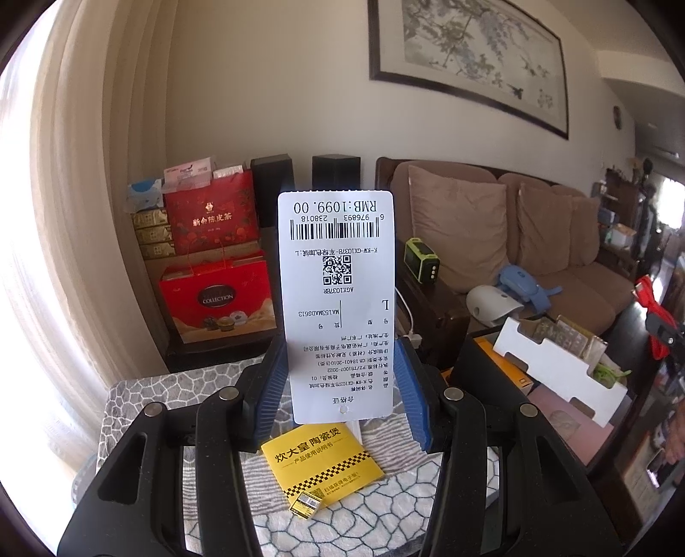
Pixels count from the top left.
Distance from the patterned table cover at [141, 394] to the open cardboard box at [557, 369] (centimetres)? 68.4 centimetres.
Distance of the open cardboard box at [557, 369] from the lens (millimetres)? 267 millimetres.
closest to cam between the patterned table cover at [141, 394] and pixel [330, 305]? Pixel [330, 305].
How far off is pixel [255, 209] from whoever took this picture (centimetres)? 74.7 centimetres.
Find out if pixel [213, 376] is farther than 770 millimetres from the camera No.
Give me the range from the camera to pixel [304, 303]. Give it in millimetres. 110 millimetres.
